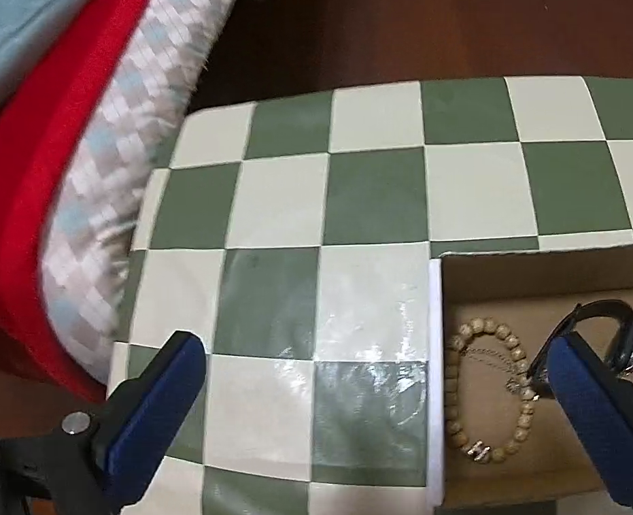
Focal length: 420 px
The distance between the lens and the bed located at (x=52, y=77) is 422mm.
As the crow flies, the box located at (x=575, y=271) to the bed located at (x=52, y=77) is 584mm.
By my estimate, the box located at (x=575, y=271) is 197mm from the camera.
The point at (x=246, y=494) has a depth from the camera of 241mm.
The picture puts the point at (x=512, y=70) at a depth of 834mm.
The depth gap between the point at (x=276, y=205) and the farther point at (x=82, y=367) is 54mm.
